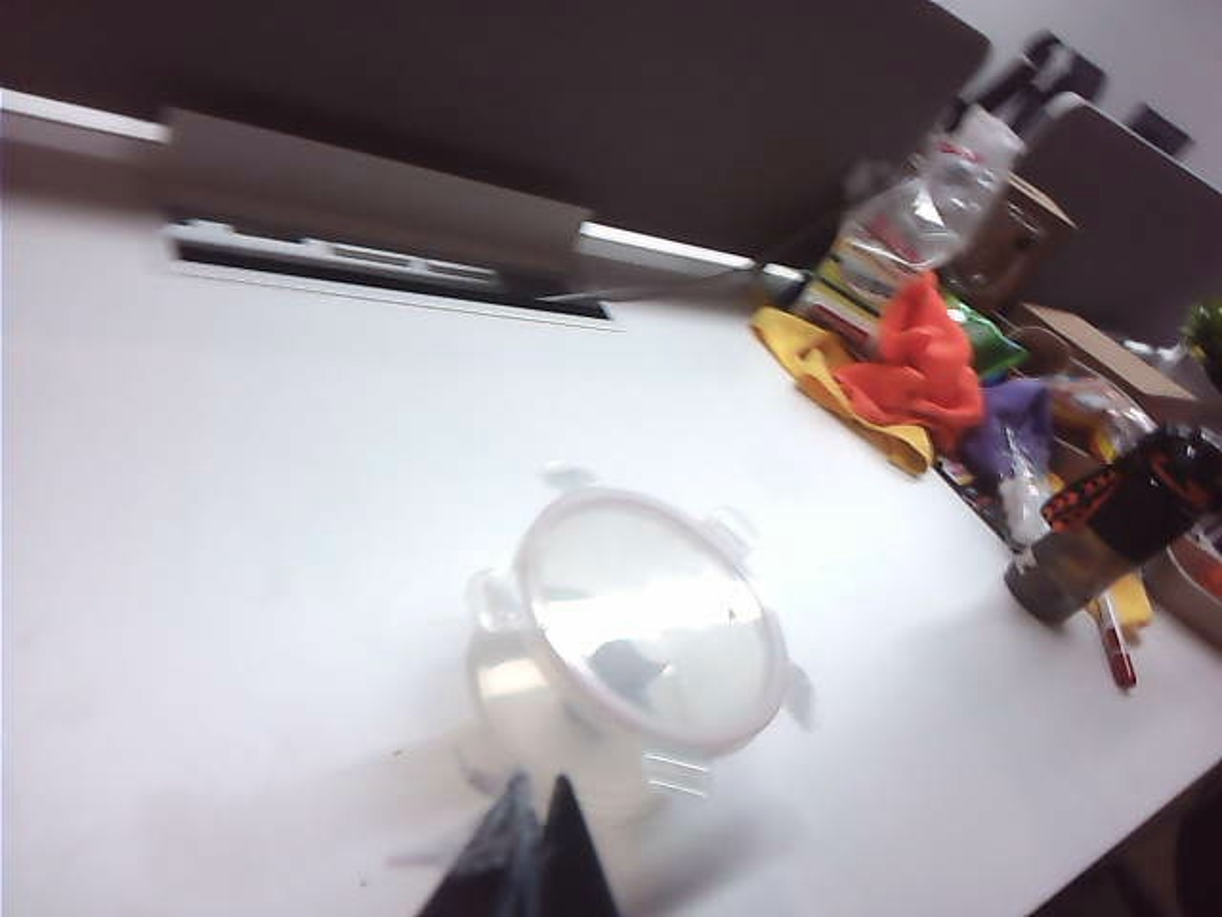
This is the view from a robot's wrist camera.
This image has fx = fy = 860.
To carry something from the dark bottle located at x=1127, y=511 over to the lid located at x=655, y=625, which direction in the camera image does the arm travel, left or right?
left
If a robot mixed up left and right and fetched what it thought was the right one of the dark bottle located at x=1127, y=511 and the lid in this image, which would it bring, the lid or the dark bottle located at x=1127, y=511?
the lid
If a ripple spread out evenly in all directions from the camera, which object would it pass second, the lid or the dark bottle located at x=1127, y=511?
the dark bottle
